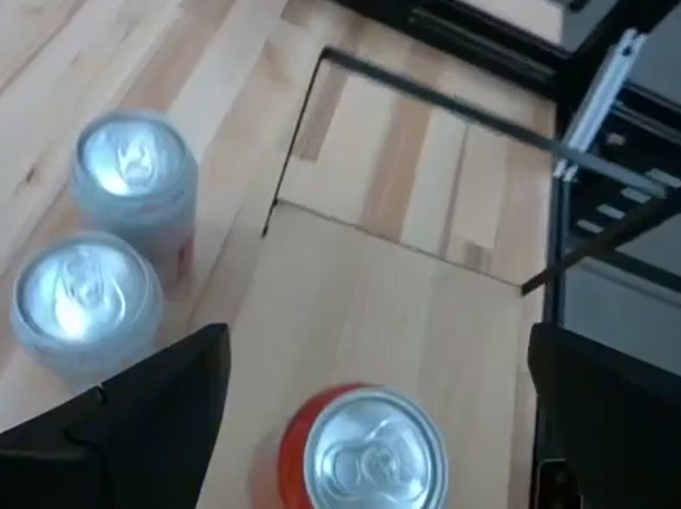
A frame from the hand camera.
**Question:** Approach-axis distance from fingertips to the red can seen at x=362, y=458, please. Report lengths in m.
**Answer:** 0.061

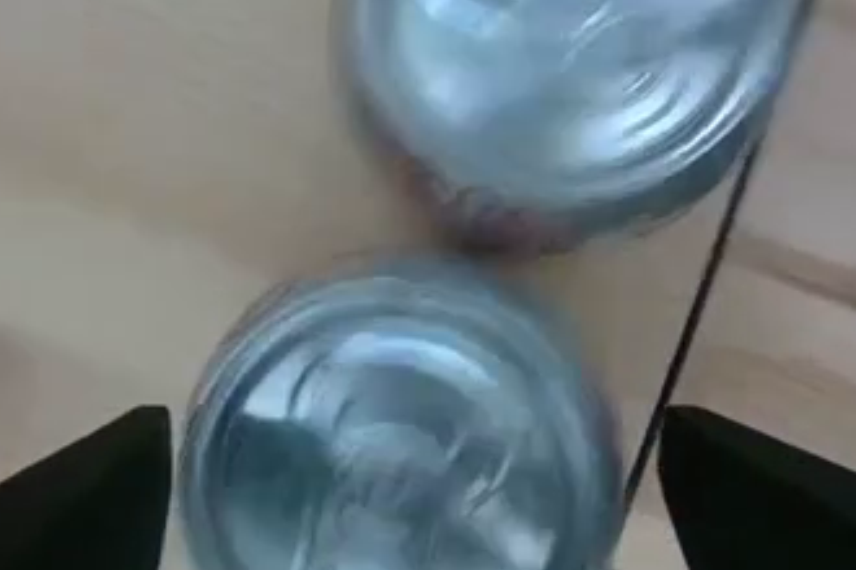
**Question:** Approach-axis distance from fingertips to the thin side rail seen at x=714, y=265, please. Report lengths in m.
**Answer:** 0.136

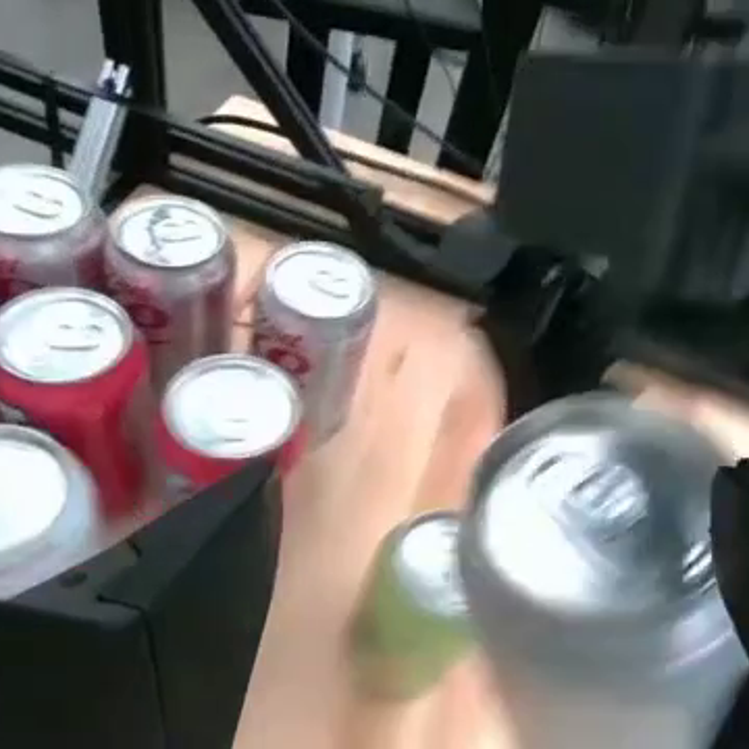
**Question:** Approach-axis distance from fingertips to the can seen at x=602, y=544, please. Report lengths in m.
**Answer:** 0.018

